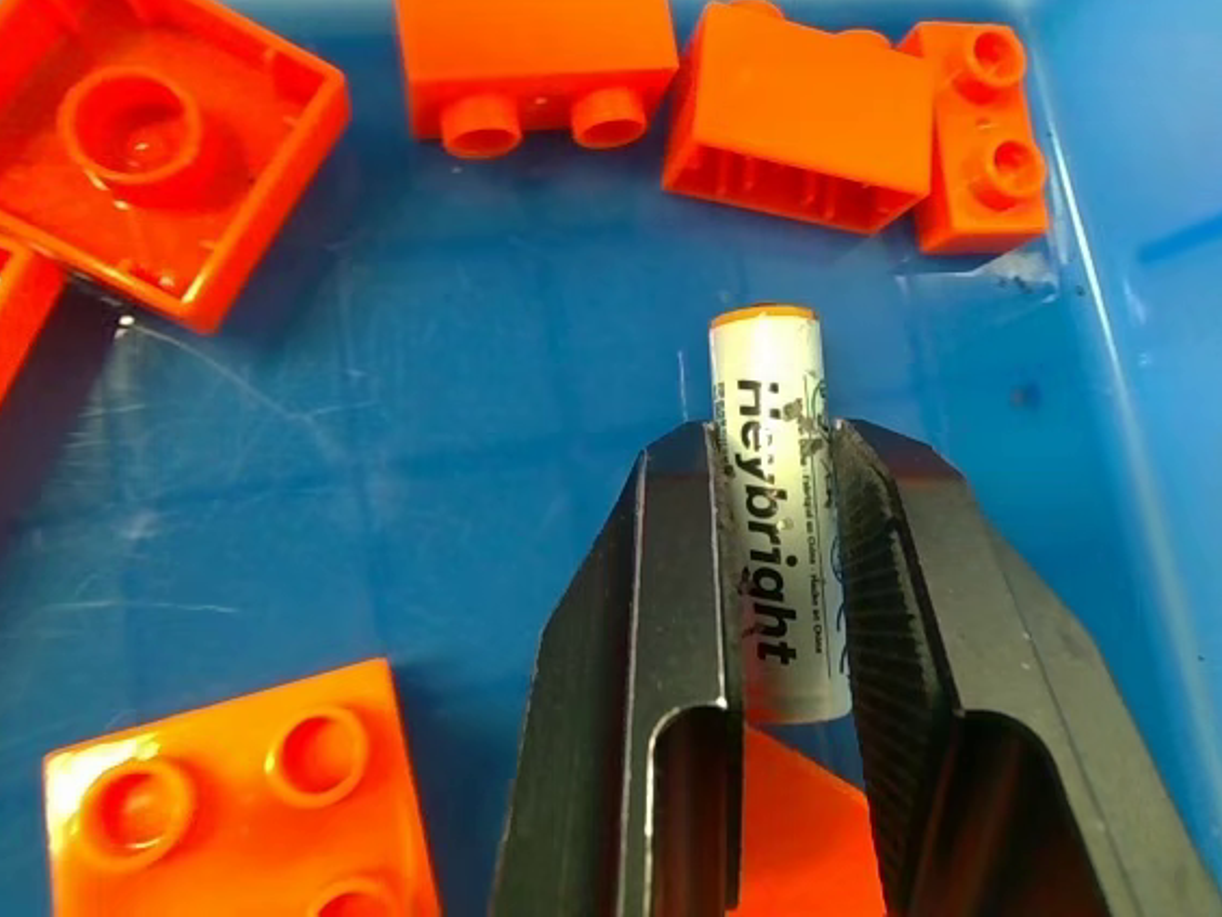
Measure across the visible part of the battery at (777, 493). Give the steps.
Actual size ~ 5.0 cm
Endpoints: (761, 308), (797, 722)
Size in the image = sqrt((797 - 761)**2 + (722 - 308)**2) = 416 px
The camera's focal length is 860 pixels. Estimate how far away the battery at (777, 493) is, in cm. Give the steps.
Distance from the camera = focal length * actual size / size in the image = 860 * 5.0 / 416 = 10.3 cm
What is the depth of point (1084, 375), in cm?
14.0
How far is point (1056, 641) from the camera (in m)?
0.065
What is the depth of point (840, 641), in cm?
10.0
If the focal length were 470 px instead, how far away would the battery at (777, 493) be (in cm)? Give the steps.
Distance from the camera = focal length * actual size / size in the image = 470 * 5.0 / 416 = 5.6 cm
